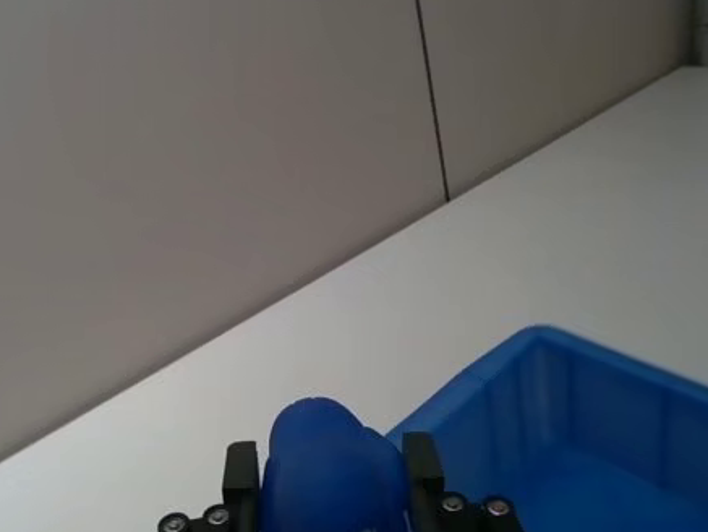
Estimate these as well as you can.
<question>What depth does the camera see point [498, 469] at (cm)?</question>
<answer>37.4 cm or so.</answer>
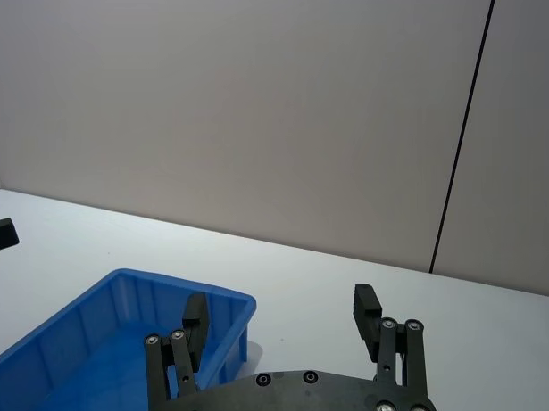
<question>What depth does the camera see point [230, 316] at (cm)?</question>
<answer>37.3 cm or so.</answer>
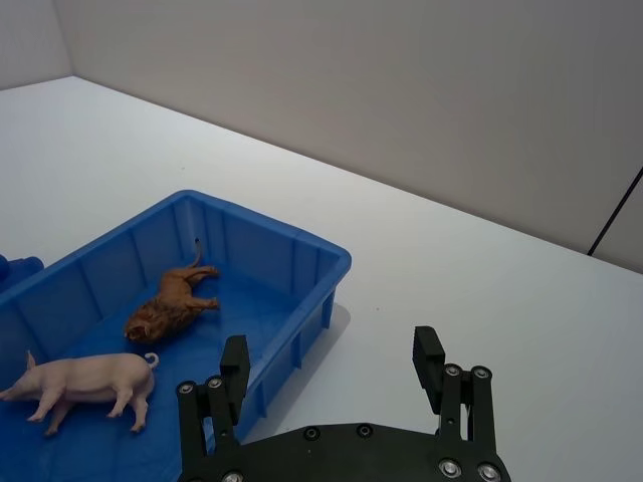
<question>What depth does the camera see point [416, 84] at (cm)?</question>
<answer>50.3 cm or so.</answer>
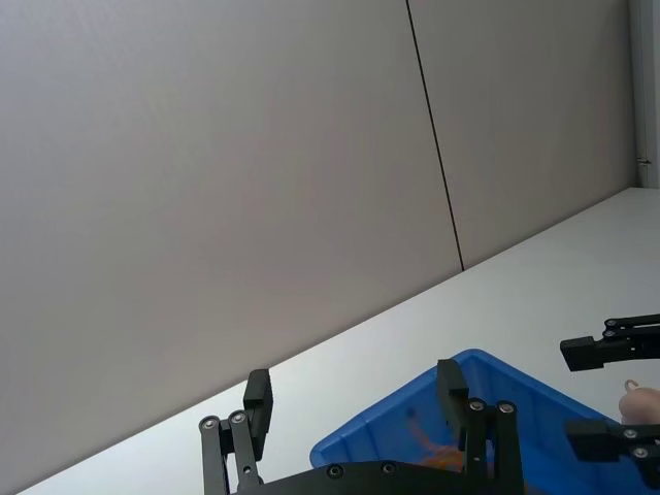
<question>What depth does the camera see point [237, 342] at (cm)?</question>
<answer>59.3 cm or so.</answer>
